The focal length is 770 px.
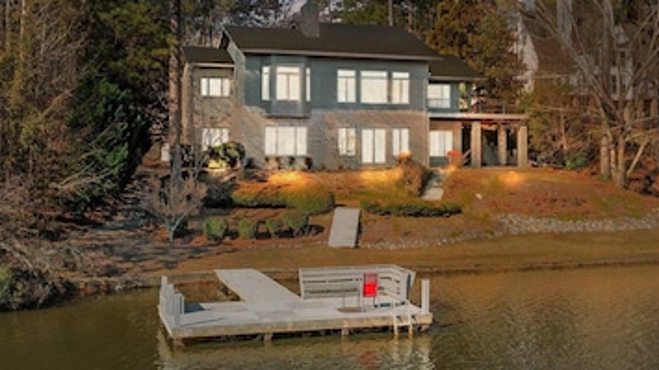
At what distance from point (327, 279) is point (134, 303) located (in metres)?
6.39

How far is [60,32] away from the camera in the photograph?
102 feet

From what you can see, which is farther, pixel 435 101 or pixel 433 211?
pixel 435 101

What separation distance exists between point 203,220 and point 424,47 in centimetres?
1918

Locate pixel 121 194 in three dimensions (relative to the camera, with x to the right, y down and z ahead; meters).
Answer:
(-10.29, 0.45, 38.43)

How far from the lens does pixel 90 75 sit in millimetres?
37046

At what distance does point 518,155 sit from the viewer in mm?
46711

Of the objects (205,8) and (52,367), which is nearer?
(52,367)

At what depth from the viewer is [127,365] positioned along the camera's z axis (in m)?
17.9

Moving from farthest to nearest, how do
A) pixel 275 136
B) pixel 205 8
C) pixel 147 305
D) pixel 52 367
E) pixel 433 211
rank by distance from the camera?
pixel 205 8 → pixel 275 136 → pixel 433 211 → pixel 147 305 → pixel 52 367

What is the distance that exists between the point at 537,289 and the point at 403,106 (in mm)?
20273

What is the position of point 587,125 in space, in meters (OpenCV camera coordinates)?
(15.81, -3.64, 46.77)

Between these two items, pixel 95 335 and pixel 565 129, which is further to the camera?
pixel 565 129

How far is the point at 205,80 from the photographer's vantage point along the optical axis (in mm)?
44475

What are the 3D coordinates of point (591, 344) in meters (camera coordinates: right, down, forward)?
(6.71, 4.09, 19.69)

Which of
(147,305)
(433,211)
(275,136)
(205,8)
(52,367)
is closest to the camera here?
(52,367)

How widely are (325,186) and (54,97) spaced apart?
15.2 m

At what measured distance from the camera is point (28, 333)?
20.9 metres

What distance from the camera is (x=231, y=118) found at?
145 feet

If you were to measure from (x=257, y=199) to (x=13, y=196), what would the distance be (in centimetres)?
1337

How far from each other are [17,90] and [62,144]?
8.83 feet

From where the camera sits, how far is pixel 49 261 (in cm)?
2462

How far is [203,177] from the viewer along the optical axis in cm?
4052
